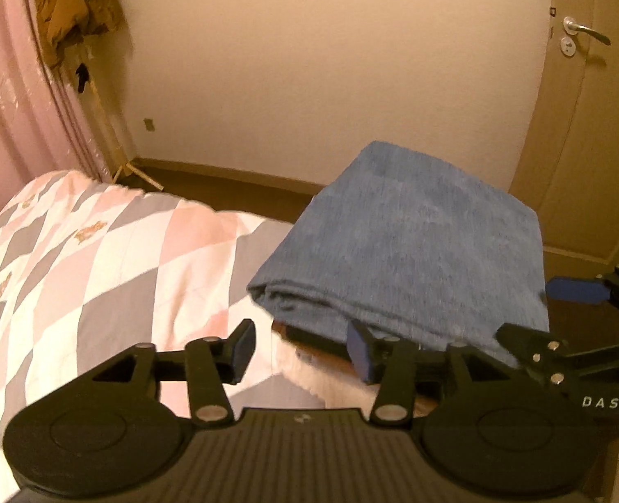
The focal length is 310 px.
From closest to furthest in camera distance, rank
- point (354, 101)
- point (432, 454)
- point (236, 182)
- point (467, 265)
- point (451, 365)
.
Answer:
point (432, 454), point (451, 365), point (467, 265), point (354, 101), point (236, 182)

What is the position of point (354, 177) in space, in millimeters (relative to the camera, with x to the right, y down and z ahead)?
(46, -75, 306)

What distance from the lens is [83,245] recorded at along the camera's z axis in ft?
1.409

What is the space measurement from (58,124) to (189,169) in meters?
0.873

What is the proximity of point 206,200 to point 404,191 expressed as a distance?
1457mm

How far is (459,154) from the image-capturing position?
1.074m

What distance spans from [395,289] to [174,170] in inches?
75.29

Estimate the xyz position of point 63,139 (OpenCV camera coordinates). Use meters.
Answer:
(-1.301, -0.597, 1.155)

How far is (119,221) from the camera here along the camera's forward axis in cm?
47.4

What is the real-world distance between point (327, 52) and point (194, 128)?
0.864 m

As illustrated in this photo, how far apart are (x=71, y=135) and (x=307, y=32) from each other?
1.320 meters

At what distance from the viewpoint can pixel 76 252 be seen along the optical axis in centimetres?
41.8

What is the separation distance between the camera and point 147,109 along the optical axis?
145.8 centimetres

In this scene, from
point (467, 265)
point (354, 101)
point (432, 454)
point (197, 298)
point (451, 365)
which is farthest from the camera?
point (354, 101)

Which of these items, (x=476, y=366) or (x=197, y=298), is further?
(x=197, y=298)

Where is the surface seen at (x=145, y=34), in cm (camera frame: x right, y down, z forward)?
(-80.7, -108.5, 107.5)

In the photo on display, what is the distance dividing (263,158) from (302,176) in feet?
0.710

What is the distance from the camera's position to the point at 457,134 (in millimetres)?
1019

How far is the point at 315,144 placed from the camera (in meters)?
1.319

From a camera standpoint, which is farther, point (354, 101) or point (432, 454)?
point (354, 101)

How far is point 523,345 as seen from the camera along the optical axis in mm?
128

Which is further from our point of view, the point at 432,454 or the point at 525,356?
the point at 525,356

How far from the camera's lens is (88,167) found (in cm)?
139.5
